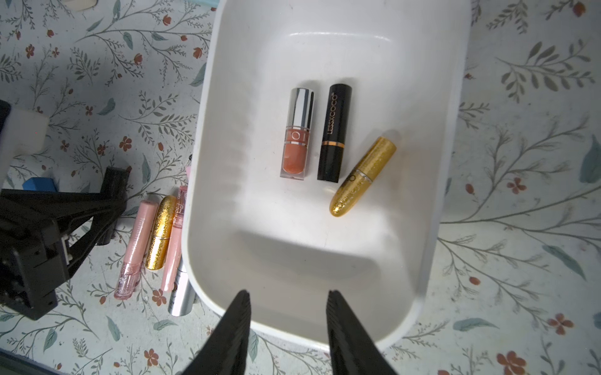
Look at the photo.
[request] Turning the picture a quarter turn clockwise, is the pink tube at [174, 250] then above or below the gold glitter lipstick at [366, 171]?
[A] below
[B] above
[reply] [B] above
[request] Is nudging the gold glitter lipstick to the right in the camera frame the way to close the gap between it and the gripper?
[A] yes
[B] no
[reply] [B] no
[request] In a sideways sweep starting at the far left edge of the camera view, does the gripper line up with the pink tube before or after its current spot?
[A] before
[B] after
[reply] [A] before
